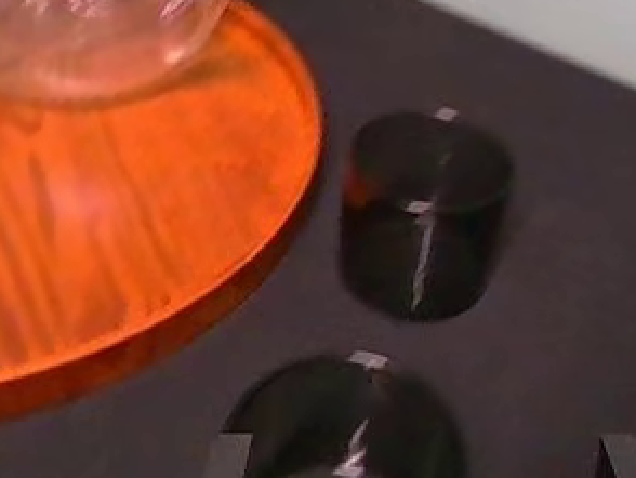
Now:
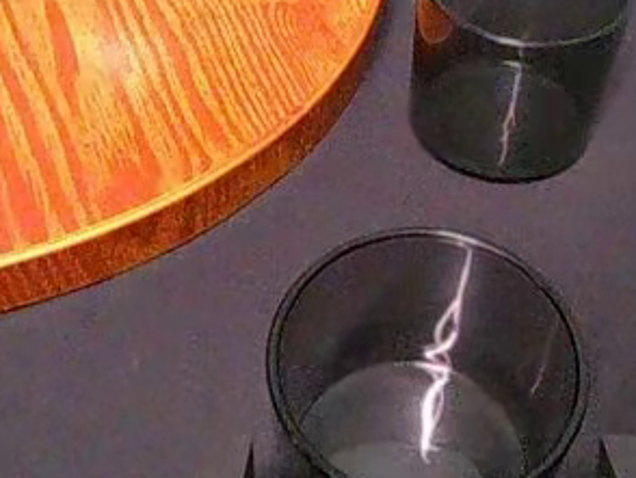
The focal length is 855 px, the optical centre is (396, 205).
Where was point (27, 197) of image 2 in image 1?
[11, 325]
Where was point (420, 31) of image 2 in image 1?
[348, 194]
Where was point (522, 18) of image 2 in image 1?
[430, 187]
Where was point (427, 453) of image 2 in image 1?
out of view
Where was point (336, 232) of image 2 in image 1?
[274, 359]
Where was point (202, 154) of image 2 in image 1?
[163, 291]
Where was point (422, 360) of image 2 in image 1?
[341, 468]
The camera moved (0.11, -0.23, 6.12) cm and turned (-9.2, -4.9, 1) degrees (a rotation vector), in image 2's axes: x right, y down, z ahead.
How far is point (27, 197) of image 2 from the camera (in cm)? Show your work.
Same point in image 1: (11, 325)
Lens distortion: small
Without the rotation = (11, 325) rotated by (9.2, 4.9, -1) degrees = (100, 191)
Parallax in x = 100 − 27 = 73 px
Pixels from centre = 100 − 396 = -296 px
Depth = (focal length × move right − pixels from centre × move ahead) ÷ parallax = (855 × 0.11 − (-296) × 6.12) ÷ 73 = (94.05 − (-1811.52)) ÷ 73 = 1905.57 ÷ 73 = 26.1 cm
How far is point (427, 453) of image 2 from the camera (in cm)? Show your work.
Same point in image 1: out of view, so can't triangulate
Depth by eye ≈ 21.3 cm
